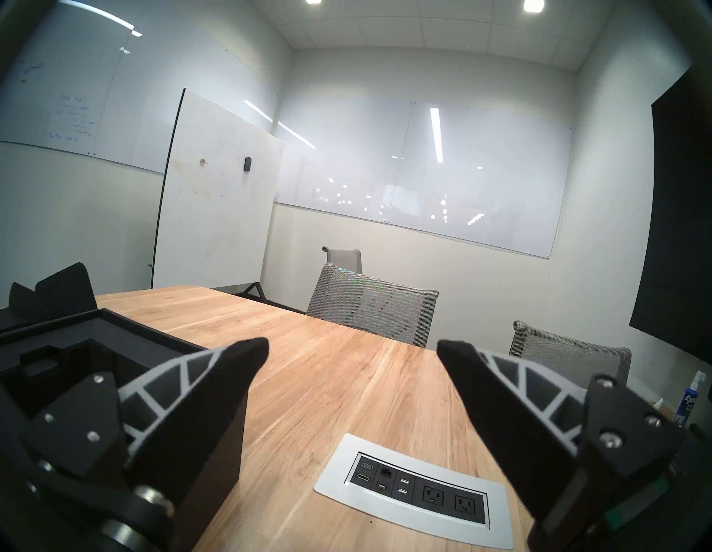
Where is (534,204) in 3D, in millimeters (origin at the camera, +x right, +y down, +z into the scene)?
(1578, -549, 2174)

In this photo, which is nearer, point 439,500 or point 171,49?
point 439,500

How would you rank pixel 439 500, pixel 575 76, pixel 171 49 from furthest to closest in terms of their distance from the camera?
pixel 575 76 > pixel 171 49 > pixel 439 500

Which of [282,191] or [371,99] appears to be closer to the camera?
[371,99]

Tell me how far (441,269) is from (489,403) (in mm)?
2498

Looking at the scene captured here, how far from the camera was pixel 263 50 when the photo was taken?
7.954ft

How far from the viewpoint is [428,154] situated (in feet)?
8.044

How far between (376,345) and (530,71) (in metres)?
2.901

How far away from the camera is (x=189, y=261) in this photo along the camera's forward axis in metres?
2.019

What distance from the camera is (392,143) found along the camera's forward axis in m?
2.550

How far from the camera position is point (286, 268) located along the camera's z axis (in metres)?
2.970

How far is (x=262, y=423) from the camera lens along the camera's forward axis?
37.7 cm

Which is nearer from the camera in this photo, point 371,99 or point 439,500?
point 439,500

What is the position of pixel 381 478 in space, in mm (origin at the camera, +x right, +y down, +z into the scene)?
(39, 276, 321)

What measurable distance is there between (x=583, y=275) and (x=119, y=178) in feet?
10.329

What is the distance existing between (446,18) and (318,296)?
2567 millimetres

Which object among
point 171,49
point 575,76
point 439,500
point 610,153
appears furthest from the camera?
point 575,76

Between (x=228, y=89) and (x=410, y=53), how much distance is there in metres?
1.804

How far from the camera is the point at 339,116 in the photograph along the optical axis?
271.2 centimetres

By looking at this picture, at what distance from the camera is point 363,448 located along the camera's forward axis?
0.373 meters

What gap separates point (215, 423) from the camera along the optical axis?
76 mm

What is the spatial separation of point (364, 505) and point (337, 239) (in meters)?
2.561

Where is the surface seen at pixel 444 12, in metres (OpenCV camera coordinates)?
(0.763, -2.119, 1.851)
